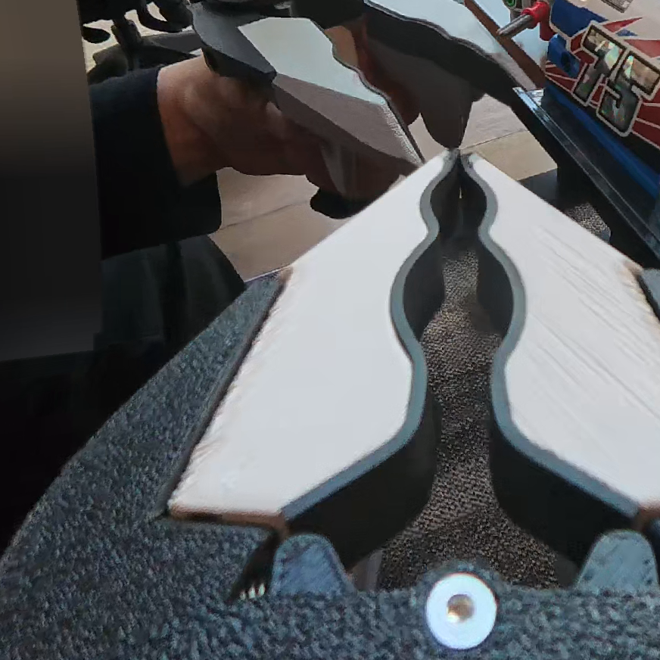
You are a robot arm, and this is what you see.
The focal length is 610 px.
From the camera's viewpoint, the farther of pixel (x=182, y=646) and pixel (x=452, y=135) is pixel (x=452, y=135).
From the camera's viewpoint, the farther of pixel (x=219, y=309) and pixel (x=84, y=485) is pixel (x=219, y=309).
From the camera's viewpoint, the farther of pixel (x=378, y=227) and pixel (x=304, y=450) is pixel (x=378, y=227).
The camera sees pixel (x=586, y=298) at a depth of 0.086 m.
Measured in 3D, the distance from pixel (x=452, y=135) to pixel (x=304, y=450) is 0.204 m.
